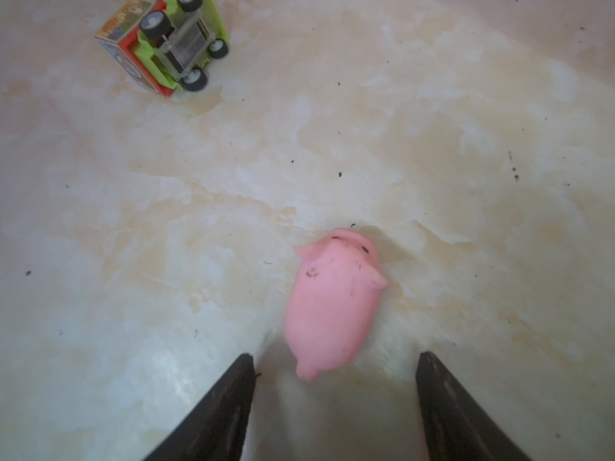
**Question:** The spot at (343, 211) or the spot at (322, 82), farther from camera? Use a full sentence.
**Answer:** Depth comparison of the spot at (343, 211) and the spot at (322, 82): the farther is the spot at (322, 82).

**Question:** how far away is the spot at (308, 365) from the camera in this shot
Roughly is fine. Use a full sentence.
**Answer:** Relative to the camera, the spot at (308, 365) sits at a depth of 87 mm.

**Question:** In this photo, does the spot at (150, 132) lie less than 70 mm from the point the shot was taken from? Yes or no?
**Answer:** no

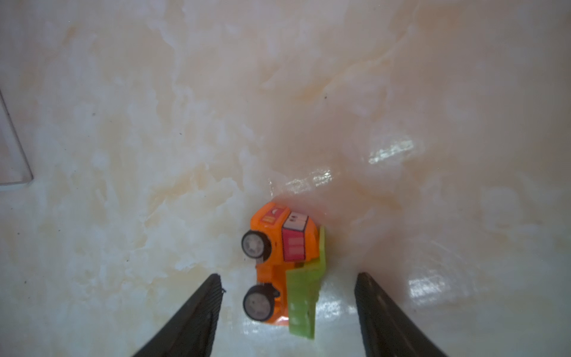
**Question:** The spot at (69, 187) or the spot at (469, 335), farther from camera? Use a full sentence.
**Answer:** Depth comparison of the spot at (69, 187) and the spot at (469, 335): the farther is the spot at (69, 187).

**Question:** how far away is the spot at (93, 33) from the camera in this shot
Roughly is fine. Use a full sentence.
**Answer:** Relative to the camera, the spot at (93, 33) sits at a depth of 137 mm.

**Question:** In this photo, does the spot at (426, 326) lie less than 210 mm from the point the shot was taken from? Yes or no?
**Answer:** yes

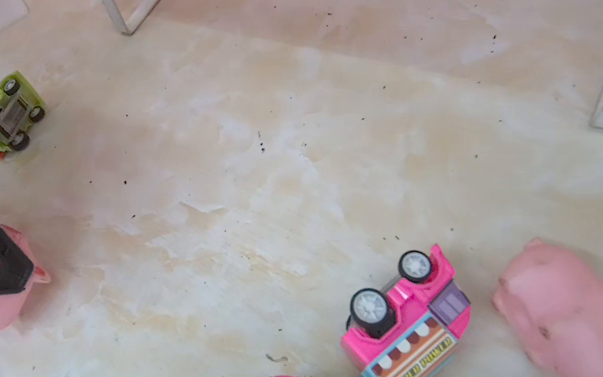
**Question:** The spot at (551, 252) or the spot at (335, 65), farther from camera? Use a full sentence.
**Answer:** Depth comparison of the spot at (551, 252) and the spot at (335, 65): the farther is the spot at (335, 65).

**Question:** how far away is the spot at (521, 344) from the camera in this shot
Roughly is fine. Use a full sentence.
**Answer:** Relative to the camera, the spot at (521, 344) sits at a depth of 178 mm.

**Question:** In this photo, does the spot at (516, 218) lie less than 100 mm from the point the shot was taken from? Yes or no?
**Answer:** no

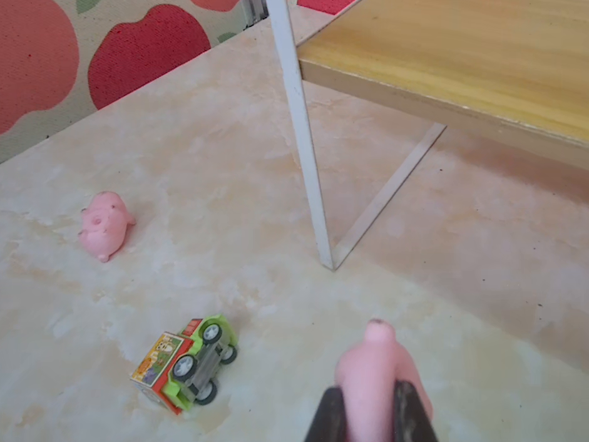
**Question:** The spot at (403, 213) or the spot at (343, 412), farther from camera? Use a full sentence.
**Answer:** Depth comparison of the spot at (403, 213) and the spot at (343, 412): the farther is the spot at (403, 213).

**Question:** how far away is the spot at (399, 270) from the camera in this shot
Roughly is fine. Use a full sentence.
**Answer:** Relative to the camera, the spot at (399, 270) sits at a depth of 304 mm.

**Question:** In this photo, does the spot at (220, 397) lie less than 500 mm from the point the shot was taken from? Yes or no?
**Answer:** yes

